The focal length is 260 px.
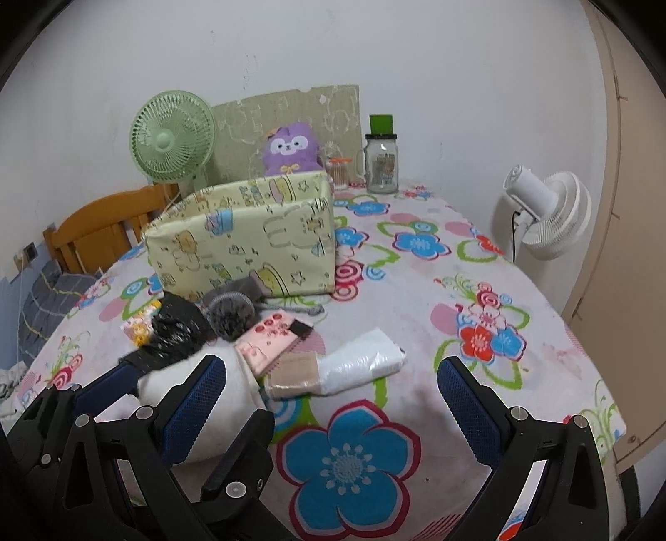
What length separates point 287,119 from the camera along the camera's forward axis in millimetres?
567

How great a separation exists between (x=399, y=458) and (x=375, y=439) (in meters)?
0.02

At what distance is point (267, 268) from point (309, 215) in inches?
2.60

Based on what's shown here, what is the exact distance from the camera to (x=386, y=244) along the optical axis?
33.8 centimetres

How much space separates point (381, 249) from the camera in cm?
32.7

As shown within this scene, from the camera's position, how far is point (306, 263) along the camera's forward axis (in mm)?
232

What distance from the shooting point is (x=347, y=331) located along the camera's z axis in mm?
214

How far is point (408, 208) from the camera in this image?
461mm

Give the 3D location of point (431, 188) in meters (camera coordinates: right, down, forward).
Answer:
(0.294, -0.284, 0.671)

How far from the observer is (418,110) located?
54.5 centimetres

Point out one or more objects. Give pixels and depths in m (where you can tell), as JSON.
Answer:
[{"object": "white fan", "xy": [550, 212]}, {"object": "green lid", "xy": [381, 125], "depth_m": 0.467}, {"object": "pale yellow fabric box", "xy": [246, 246], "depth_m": 0.220}, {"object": "white bagged roll", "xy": [362, 366], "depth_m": 0.163}, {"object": "beige roll", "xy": [291, 377], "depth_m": 0.156}, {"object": "pink printed pouch", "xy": [273, 339], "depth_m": 0.199}]

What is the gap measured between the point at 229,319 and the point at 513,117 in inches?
35.74

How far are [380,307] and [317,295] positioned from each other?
6.5 cm

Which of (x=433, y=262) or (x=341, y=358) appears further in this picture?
(x=433, y=262)

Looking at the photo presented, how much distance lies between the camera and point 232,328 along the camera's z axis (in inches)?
7.89

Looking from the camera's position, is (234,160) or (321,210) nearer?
(321,210)

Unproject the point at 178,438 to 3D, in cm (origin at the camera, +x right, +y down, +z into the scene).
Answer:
(-5.0, 5.0, 6.2)
